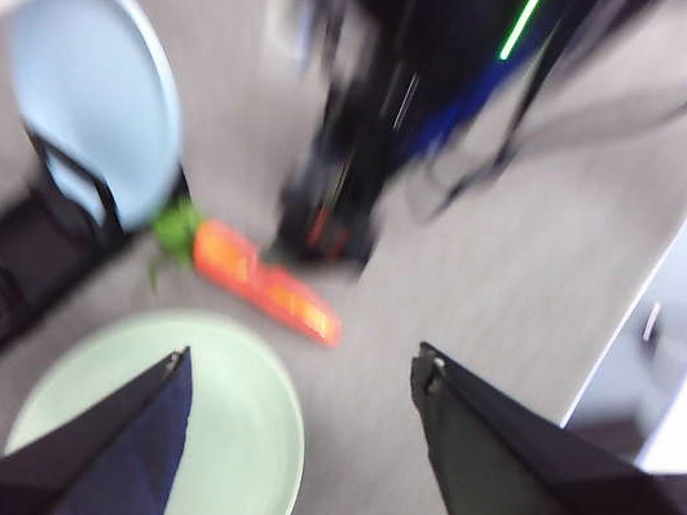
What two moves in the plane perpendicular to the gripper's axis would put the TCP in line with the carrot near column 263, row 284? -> left 3.4 centimeters, down 12.4 centimeters
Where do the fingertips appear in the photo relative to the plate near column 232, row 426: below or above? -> above
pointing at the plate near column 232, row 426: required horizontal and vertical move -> left 5.2 centimeters, down 20.0 centimeters
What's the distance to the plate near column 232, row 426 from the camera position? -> around 42.5 centimeters
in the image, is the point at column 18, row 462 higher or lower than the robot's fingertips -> lower
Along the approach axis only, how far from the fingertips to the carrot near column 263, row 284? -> around 32.0 centimeters
